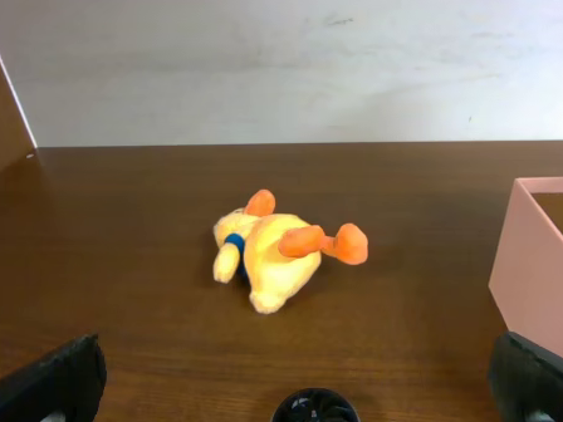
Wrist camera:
Prompt: In this picture, how far from the camera is the point at <333, 3>?
Response: Close to 20.3 in.

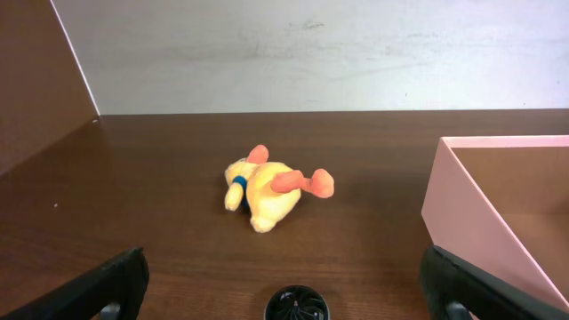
Prompt: In this picture, how far from the camera is the point at <41, 292>?
Response: Close to 11.2 in.

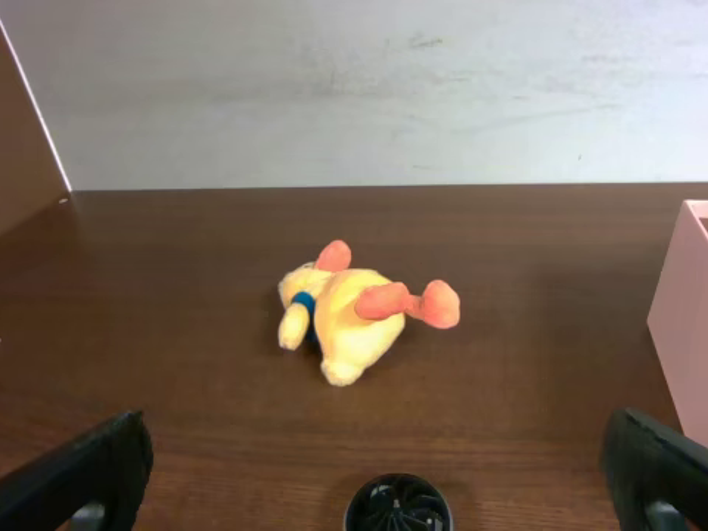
Prompt: In this picture, how far from the camera is the point at <270, 443>?
Response: Close to 11.8 in.

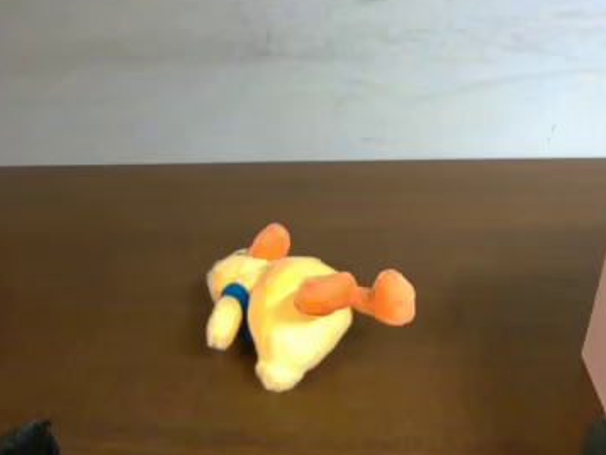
Prompt: In this picture, how far from the camera is the point at <109, 396>?
Response: Close to 13.3 in.

